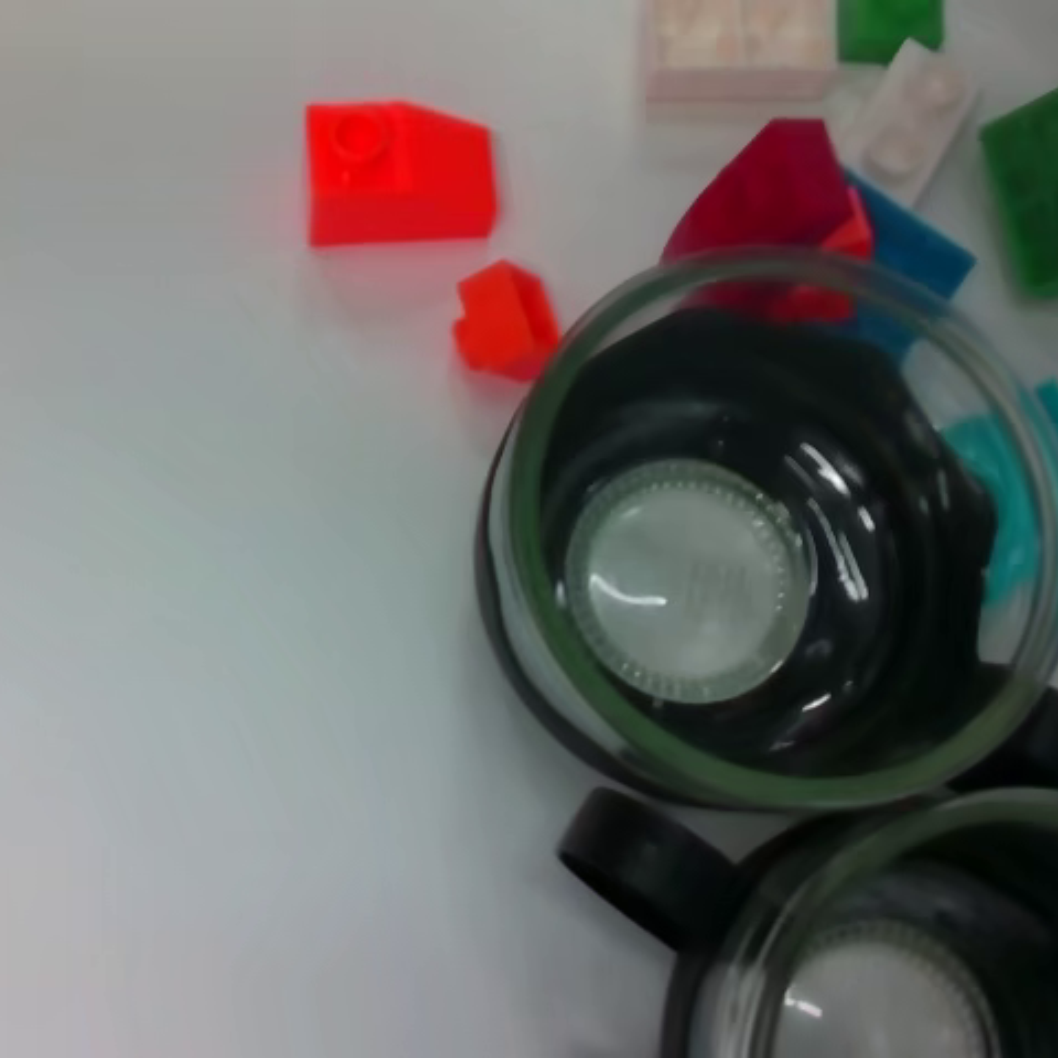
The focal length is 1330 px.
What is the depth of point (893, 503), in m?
0.202
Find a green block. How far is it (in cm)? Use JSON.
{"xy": [1028, 142], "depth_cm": 23.1}
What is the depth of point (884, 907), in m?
0.195
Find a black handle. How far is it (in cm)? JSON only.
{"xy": [620, 847], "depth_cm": 18.3}
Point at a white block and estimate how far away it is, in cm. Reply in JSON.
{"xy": [895, 144], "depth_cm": 23.6}
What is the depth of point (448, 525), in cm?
21.9
